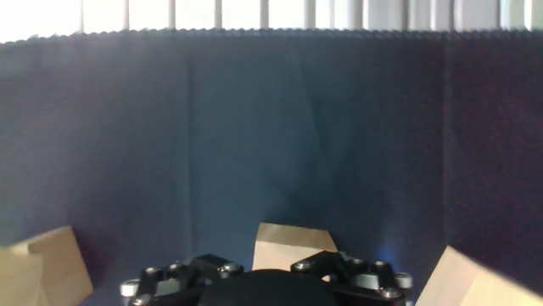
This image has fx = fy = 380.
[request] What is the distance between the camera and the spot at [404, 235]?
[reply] 32.4 centimetres
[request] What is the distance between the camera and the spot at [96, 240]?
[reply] 33.0 centimetres
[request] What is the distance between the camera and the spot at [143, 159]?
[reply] 32.8 centimetres
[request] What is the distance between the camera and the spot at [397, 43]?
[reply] 32.2 centimetres
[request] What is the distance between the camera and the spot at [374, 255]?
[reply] 32.5 centimetres
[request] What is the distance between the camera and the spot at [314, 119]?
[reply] 32.4 centimetres
